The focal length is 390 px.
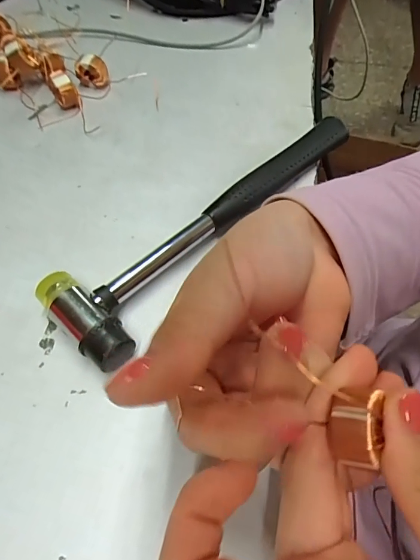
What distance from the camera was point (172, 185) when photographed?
0.28 m

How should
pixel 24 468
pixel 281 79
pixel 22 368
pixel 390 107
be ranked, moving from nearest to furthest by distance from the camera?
pixel 24 468
pixel 22 368
pixel 281 79
pixel 390 107

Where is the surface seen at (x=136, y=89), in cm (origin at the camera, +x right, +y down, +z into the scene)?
(-6.2, -16.0, 32.3)

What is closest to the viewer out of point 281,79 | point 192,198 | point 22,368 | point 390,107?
point 22,368

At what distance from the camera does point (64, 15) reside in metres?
0.40

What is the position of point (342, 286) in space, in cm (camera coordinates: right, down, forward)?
(5.8, 0.3, 16.8)

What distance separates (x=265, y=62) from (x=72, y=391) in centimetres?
32.5

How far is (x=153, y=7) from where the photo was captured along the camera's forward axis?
392 millimetres

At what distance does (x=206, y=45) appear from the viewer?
1.174ft

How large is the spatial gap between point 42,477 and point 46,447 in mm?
13

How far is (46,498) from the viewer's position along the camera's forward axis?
172mm

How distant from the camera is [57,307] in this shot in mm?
201

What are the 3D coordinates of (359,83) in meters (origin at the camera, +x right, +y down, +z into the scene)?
(0.608, -0.797, 1.565)

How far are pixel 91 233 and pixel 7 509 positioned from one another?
0.504 ft

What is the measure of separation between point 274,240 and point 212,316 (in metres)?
0.04

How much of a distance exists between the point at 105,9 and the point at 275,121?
9.31 inches

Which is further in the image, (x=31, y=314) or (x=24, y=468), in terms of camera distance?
(x=31, y=314)

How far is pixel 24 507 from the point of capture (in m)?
0.17

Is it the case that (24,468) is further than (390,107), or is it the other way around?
(390,107)

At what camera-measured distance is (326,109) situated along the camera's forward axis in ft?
4.99

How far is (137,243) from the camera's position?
0.806 ft

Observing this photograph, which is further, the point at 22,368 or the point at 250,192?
the point at 250,192

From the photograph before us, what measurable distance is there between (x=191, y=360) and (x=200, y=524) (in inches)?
1.79
